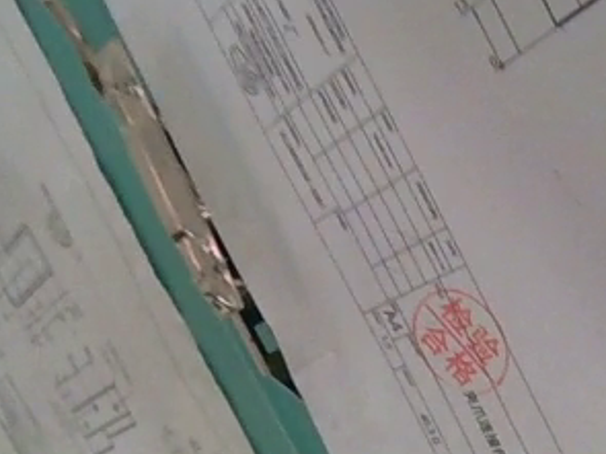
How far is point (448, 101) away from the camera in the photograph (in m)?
0.158

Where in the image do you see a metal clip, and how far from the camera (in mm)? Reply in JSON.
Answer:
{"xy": [163, 161], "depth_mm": 207}

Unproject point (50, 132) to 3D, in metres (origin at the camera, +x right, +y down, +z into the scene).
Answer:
(-0.081, -0.030, 0.283)

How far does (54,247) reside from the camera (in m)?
0.309

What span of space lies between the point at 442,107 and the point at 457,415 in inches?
2.78

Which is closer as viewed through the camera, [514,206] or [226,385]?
[514,206]

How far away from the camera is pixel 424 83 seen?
0.531ft

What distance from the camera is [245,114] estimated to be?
20.5 centimetres

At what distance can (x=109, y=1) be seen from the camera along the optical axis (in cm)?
23.5

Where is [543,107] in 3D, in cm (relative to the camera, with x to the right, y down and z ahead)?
(4.3, -2.1, 14.3)

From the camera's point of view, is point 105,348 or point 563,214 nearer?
point 563,214

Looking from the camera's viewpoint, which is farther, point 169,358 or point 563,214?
point 169,358

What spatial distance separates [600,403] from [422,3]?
8.5 cm

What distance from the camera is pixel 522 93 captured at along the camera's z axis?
0.478ft

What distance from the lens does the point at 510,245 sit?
0.513ft

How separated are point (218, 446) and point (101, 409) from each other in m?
0.077

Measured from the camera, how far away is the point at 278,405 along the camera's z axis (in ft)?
0.774

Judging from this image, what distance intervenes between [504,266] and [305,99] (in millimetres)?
61
